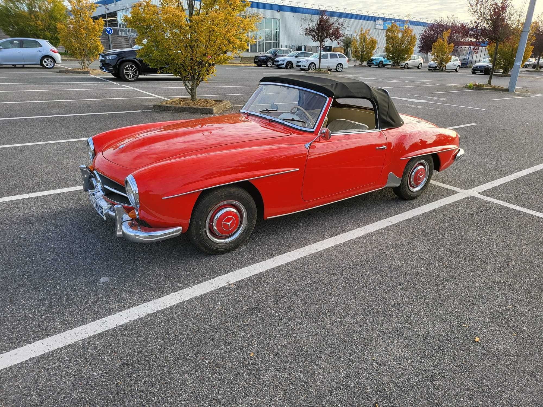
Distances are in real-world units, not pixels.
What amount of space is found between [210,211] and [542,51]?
162 ft

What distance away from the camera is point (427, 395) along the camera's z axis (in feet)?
6.78

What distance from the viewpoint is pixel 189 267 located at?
10.3 feet

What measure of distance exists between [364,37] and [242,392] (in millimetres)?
44197

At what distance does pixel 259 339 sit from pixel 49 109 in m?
9.64

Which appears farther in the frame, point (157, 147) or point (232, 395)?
point (157, 147)

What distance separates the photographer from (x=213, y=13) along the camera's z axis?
30.1ft

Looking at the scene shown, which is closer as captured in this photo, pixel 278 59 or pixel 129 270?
pixel 129 270

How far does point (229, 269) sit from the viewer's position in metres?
3.15

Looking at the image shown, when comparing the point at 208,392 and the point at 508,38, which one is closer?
the point at 208,392

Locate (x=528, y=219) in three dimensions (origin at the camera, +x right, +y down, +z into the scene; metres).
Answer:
(2.93, 0.18, 4.28)

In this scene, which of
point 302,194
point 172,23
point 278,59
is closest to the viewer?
point 302,194

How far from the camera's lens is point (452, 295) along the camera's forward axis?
2.91m

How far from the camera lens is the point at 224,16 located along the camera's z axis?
9320 millimetres

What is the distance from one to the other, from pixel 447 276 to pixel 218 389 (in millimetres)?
2122

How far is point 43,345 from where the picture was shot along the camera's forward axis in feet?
7.47

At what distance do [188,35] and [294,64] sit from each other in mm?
21321

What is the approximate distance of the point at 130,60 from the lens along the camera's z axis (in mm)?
15312

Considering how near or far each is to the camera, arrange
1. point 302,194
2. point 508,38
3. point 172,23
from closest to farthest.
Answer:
point 302,194
point 172,23
point 508,38

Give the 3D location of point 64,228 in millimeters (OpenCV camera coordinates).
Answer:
(-2017, 247, 3656)

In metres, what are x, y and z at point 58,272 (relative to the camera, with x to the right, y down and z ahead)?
(-1.68, 0.55, 2.97)

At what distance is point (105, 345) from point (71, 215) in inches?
82.5

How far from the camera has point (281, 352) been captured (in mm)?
2312
